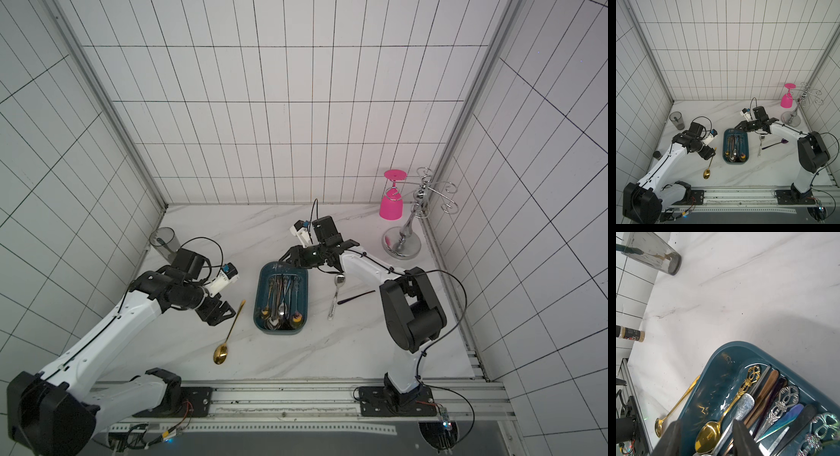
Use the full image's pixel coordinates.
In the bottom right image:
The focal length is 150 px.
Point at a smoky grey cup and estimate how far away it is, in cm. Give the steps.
Position in the image: (651, 246)
Edges: (639, 261), (659, 237)
Span in the image = sqrt((659 - 639)^2 + (261 - 237)^2) = 31 px
Real span: about 7.7 cm
Depth = focal length * real span / span in the image = 150 * 7.7 / 31 = 37.3 cm
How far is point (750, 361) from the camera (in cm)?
21.0
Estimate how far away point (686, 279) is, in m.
0.395
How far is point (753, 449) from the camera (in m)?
0.069
